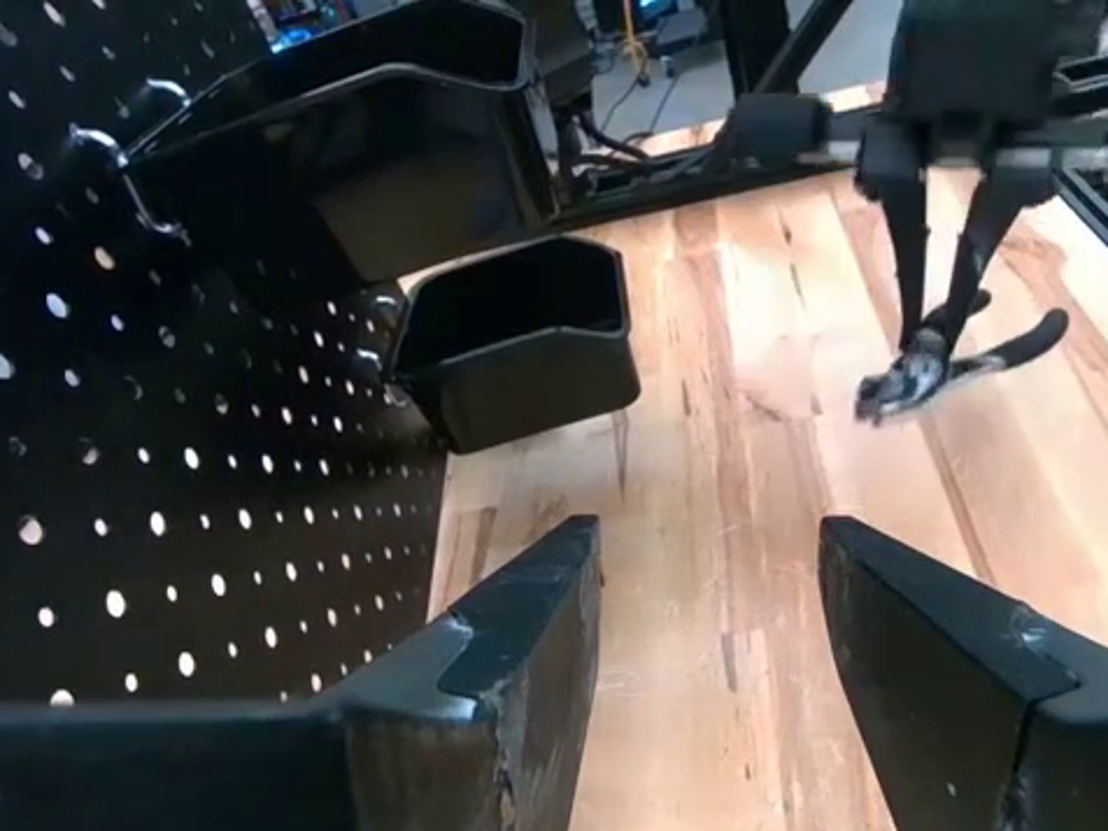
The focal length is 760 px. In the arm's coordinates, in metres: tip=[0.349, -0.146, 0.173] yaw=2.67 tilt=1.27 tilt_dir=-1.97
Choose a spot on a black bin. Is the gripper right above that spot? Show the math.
Black bin: at (515, 368)
Going straight down, the gripper lands: below the picture
Gap right in the picture ≈ -0.101 m
Gap up in the picture ≈ 0.228 m
Picture right, in the arm's axes = (cos(yaw), sin(yaw)) = (cos(2.67), sin(2.67)) = (-0.891, 0.454)
Picture up, in the arm's axes = (-sin(yaw), cos(yaw)) = (-0.454, -0.891)
Move = gap right · picture right + gap up · picture up = -0.101 · (-0.891, 0.454) + 0.228 · (-0.454, -0.891) = (-0.014, -0.249) m
Target = tip + move = (0.349, -0.146) + (-0.014, -0.249) = (0.335, -0.395) m
Length of the move = √((-0.014)² + (-0.249)²) = 0.249 m
Lined up (within 0.02 m)? 0.249 ≥ 0.02, so no
